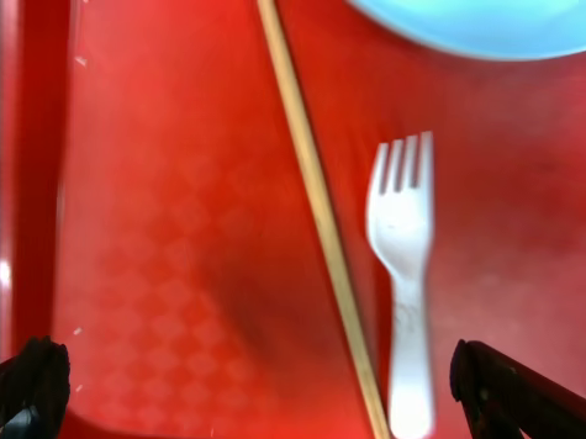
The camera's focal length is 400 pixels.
[request] Are my fingertips within 5 cm of the white fork at (405, 271)? Return a boolean.
[reply] False
[request] Tell me the sideways offset of the wooden chopstick at (315, 210) relative to the end effector. In centimetres, please.
[reply] Right: 2.0 cm.
[request] I need the approach-axis distance from the fingertips to the wooden chopstick at (315, 210). In centimetres, please.
[reply] About 7.1 cm.
[request] In the gripper's own coordinates, how far up or down is the wooden chopstick at (315, 210) from its approach axis (centimetres)?
[reply] Up: 0.8 cm.
